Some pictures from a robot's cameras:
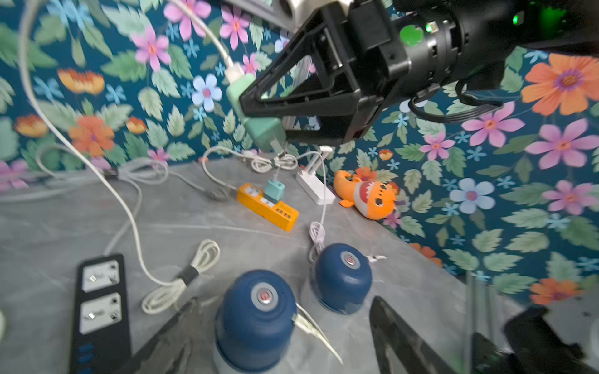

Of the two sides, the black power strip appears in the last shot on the left.
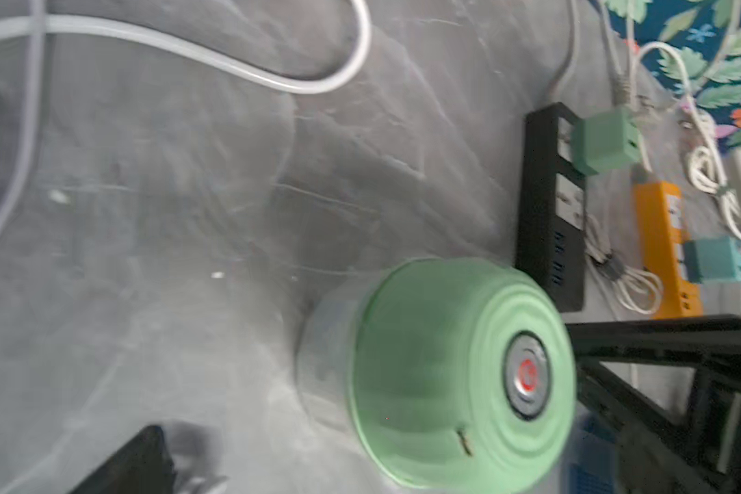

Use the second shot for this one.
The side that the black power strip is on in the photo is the right.
